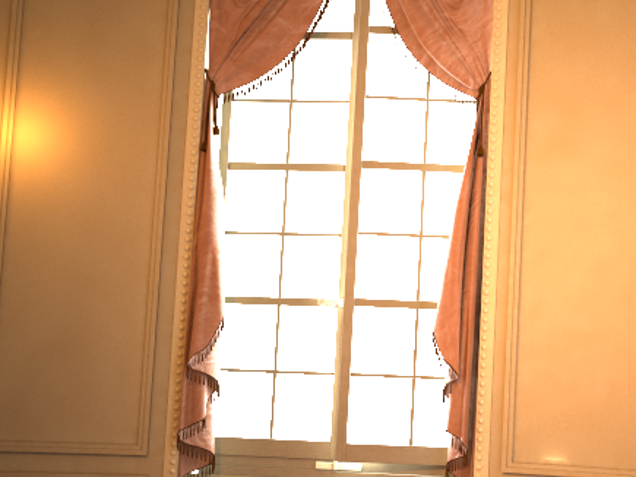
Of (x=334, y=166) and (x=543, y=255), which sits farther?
(x=334, y=166)

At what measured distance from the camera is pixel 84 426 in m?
5.83

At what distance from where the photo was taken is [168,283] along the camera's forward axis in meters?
5.90

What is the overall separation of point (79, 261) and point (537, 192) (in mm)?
2022

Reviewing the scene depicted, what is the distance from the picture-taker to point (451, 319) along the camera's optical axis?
5453 mm

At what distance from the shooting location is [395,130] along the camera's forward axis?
5896 millimetres

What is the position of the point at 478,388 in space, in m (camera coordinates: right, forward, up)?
(0.67, 5.45, -0.63)

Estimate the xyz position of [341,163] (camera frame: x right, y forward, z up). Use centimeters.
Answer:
(11, 604, 35)

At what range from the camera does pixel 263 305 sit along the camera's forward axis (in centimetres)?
605

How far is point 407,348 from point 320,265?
573mm

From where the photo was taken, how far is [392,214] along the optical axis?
230 inches

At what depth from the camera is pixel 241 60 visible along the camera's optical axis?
5.95m

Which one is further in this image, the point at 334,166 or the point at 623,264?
the point at 334,166

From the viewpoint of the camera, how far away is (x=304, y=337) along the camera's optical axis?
5.98 m

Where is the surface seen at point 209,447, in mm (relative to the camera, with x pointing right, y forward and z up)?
(-464, 5821, -912)

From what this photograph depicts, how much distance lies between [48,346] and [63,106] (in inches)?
41.4

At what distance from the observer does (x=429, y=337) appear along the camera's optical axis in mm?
5768

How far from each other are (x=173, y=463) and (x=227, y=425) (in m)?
0.35

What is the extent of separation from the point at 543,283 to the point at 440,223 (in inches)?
25.7

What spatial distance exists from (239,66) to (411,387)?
163cm

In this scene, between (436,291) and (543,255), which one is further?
(436,291)
